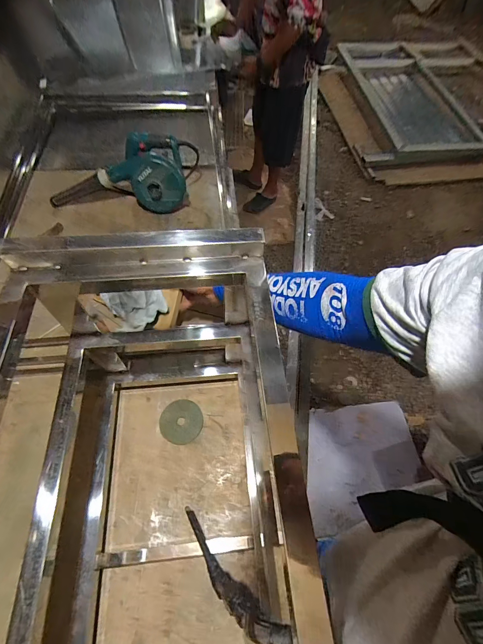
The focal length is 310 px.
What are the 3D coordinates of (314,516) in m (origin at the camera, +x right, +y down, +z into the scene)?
(0.287, 0.762, 1.220)

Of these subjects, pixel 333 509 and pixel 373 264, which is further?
pixel 373 264

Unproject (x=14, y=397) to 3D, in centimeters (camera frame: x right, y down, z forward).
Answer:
(-46.9, 15.6, 64.3)

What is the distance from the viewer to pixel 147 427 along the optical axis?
25.07 inches

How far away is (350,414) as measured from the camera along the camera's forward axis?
1456mm

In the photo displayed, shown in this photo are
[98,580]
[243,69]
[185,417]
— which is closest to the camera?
[98,580]

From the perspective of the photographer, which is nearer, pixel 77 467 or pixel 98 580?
pixel 98 580

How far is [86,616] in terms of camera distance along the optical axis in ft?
1.515

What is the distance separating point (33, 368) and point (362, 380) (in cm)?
138.4

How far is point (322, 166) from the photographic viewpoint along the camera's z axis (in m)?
2.459

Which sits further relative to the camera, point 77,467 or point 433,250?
point 433,250

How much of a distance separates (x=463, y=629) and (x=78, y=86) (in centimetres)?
158.8

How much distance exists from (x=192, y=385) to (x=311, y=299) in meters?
0.348

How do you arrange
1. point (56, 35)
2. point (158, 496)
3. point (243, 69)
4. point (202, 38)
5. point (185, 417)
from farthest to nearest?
point (56, 35)
point (243, 69)
point (202, 38)
point (185, 417)
point (158, 496)

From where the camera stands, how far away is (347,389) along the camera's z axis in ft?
5.029

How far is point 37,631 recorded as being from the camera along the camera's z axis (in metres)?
0.331

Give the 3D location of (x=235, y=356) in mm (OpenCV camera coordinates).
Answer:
(-14, 73, 658)

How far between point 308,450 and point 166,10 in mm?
2202

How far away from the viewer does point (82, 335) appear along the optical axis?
498 mm

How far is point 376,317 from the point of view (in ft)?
1.160

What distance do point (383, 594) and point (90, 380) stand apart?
61.8cm

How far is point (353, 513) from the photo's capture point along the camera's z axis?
3.997ft

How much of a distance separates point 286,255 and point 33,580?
1817mm
